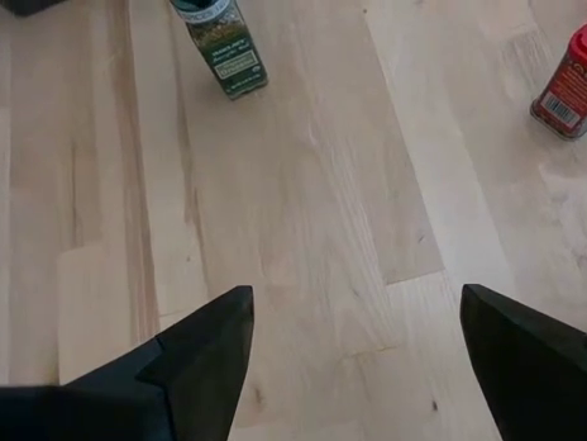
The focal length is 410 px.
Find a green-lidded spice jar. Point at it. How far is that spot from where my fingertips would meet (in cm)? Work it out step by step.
Where the fingertips would meet: pixel (356, 298), depth ≈ 10.9 cm
Green-lidded spice jar: pixel (235, 46), depth ≈ 32.1 cm
Forward = object depth - fingertip depth = 32.1 - 10.9 = 21.2 cm
Right of the fingertips ≈ -7.4 cm
Down from the fingertips ≈ -16.3 cm
Straight-line distance = √(forward² + right² + down²) = √(21.2² + (-7.4)² + (-16.3)²) = 27.7 cm
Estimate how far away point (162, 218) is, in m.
0.363
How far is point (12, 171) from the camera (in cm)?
40.1
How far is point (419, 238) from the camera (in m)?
0.323
